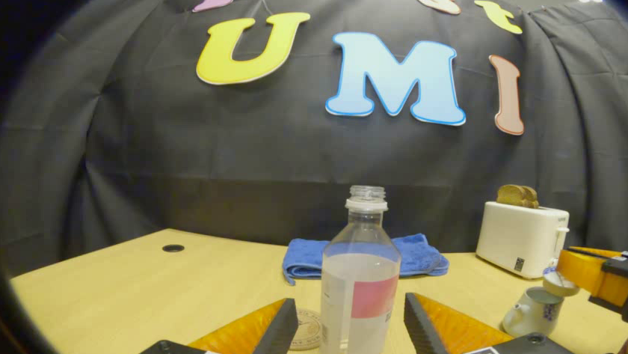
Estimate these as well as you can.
how much further is the surface at (206, 305) than the surface at (169, 340) from the cam
Use a full sentence.
In this image, the surface at (206, 305) is behind the surface at (169, 340) by roughly 0.105 m.

Which of the coaster at (305, 329) or the surface at (478, 45) is the shorter distance from the camera? Use a full sentence.
Comparing the coaster at (305, 329) with the surface at (478, 45), the nearer to the camera is the coaster at (305, 329).

Tell me: the surface at (457, 230) or the surface at (194, 113), which is nearer the camera? Use a full sentence.
In the depth comparison of the surface at (457, 230) and the surface at (194, 113), the closer one is the surface at (457, 230).

Range to the surface at (398, 159)? Use a full sentence.
The surface at (398, 159) lies at roughly 0.594 m from the camera.

what is distance between the coaster at (305, 329) and the surface at (206, 305)
Use a full sentence.
In the real scene, the coaster at (305, 329) and the surface at (206, 305) are separated by 0.162 m, point to point.

i need the depth for the surface at (341, 212)
Use a full sentence.
In this image, the depth of the surface at (341, 212) is roughly 0.607 m.

